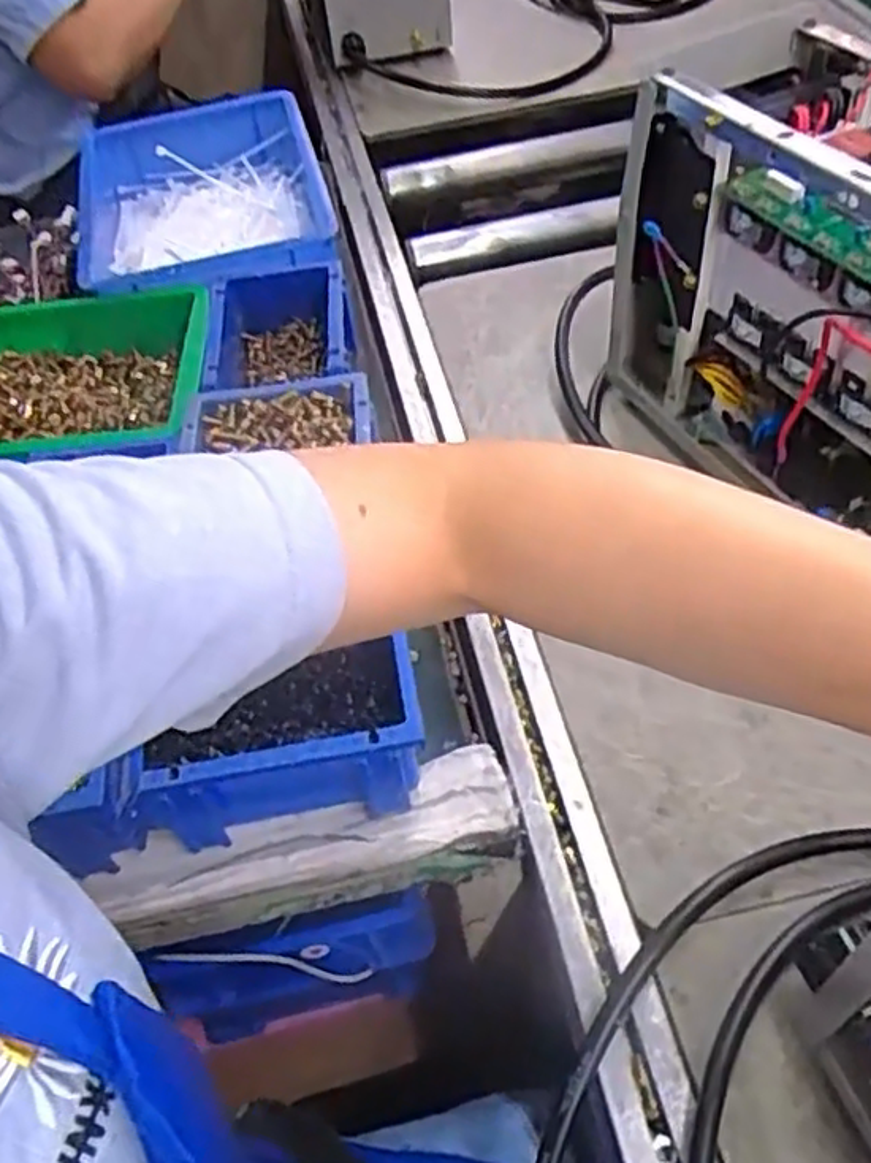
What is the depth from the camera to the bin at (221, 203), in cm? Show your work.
Edge pixels: (78, 228), (325, 181)
Real size across the view ≈ 23.5 cm
Size in pixels = √((325 - 78)² + (228 - 181)²) = 251 px
Focal length ≈ 910 px
Depth = focal length × real size / size in pixels = 910 × 23.5 / 251 = 85.2 cm
